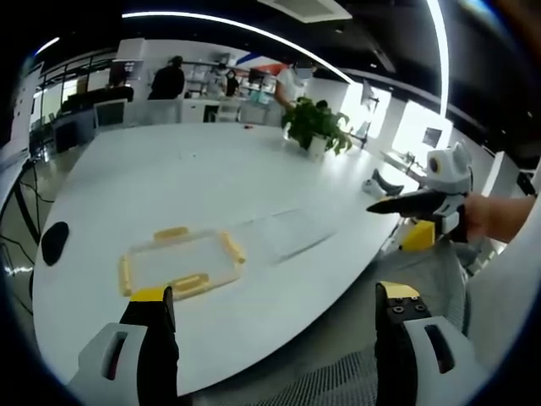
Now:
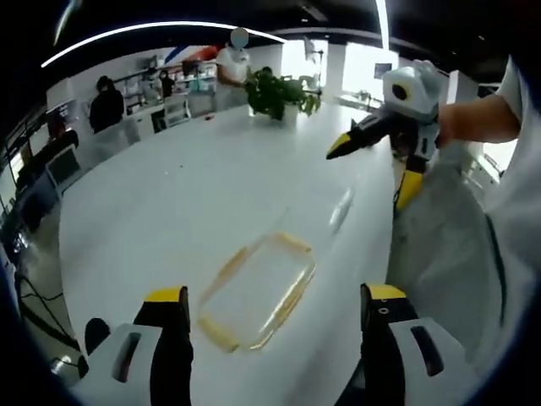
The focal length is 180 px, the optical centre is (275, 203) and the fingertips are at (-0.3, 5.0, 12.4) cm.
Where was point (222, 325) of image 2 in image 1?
[132, 273]
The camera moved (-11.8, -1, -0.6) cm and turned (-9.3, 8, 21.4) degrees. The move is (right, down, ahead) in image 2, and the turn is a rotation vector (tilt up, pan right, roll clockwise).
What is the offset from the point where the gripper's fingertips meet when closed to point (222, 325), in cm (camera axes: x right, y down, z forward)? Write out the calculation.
Match in image 1: (132, 273)
Lens distortion: too large to triangulate
Depth ~ 18.8 cm
Right of the camera ~ -6.9 cm
Down from the camera ~ 15.9 cm
From the fingertips = (right, down, depth) - fingertips = (-6.9, 15.9, 18.8) - (-0.3, 5.0, 12.4) = (-6.6, 10.9, 6.4) cm
Between the fingers? no
